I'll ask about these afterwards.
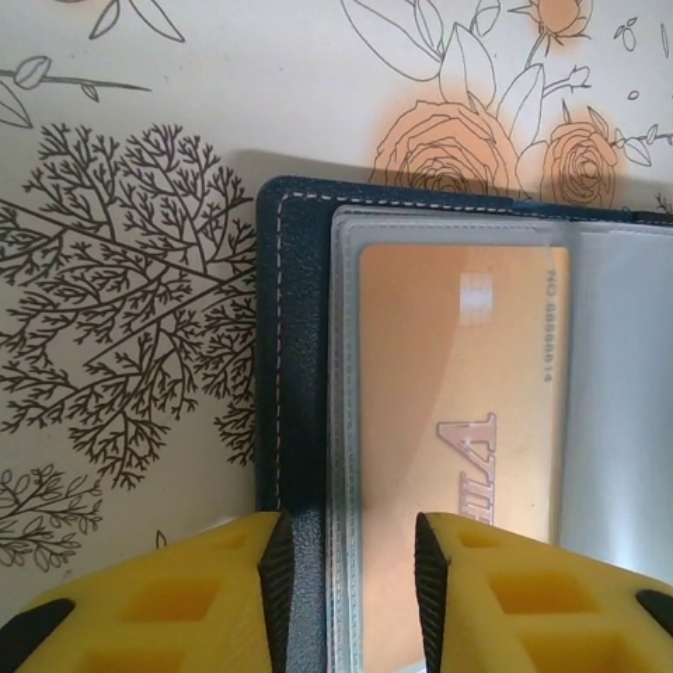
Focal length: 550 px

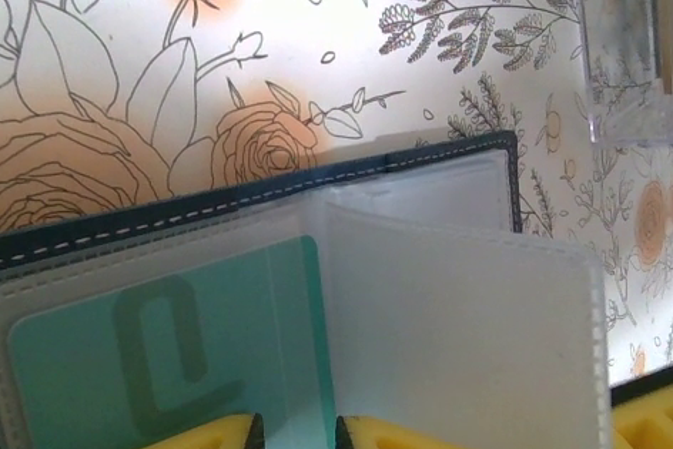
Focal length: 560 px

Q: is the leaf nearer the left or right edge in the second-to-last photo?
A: right
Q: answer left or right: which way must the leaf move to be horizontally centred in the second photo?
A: right
